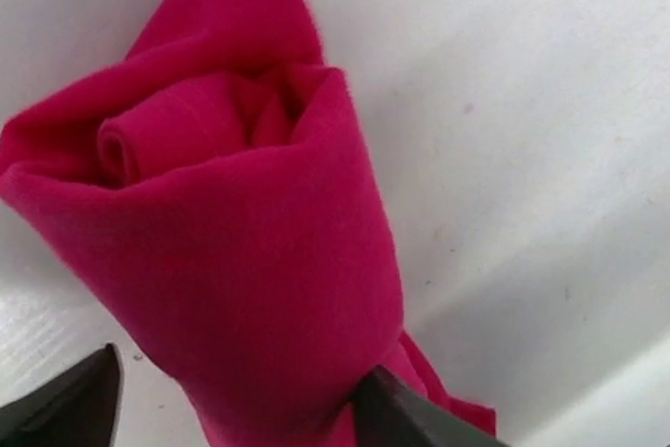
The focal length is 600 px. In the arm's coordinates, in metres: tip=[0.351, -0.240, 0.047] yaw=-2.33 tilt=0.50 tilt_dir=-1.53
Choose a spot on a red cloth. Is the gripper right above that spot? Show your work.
Red cloth: at (195, 177)
Where the gripper would land: (235, 366)
Error right in the image ≈ -0.013 m
Error up in the image ≈ 0.058 m
Image right, in the arm's axes = (cos(yaw), sin(yaw)) = (cos(-2.33), sin(-2.33)) = (-0.688, -0.725)
Image up, in the arm's axes = (-sin(yaw), cos(yaw)) = (0.725, -0.688)
Move = error right · image right + error up · image up = -0.013 · (-0.688, -0.725) + 0.058 · (0.725, -0.688) = (0.051, -0.030) m
Target = tip + move = (0.351, -0.240) + (0.051, -0.030) = (0.402, -0.270) m
Distance to move = √(0.051² + (-0.030)²) = 0.059 m
Lined up (within 0.02 m)? 0.059 ≥ 0.02, so no
